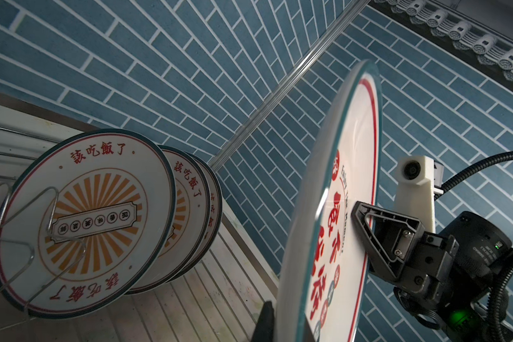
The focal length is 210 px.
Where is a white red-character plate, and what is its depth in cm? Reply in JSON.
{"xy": [108, 170], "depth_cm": 24.5}
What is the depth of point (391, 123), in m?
0.694
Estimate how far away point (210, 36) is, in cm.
53.5
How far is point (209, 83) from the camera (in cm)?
62.6
